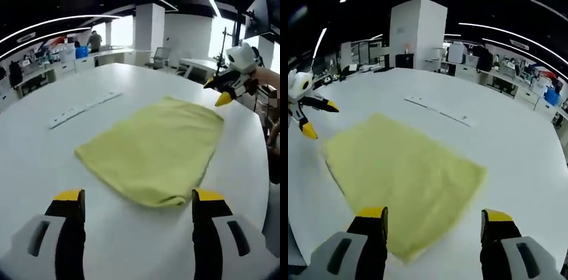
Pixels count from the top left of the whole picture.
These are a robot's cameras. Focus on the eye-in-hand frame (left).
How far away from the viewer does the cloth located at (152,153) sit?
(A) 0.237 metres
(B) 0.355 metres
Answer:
(A) 0.237 metres
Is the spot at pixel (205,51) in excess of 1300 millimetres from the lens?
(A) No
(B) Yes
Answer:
(B) Yes
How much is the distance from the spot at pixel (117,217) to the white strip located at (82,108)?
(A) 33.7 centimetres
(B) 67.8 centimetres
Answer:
(A) 33.7 centimetres
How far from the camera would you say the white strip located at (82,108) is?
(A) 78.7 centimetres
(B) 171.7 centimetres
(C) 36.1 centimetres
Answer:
(C) 36.1 centimetres
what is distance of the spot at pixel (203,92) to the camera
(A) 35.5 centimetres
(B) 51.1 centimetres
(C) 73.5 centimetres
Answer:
(B) 51.1 centimetres
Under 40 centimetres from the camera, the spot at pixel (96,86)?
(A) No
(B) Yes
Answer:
(A) No
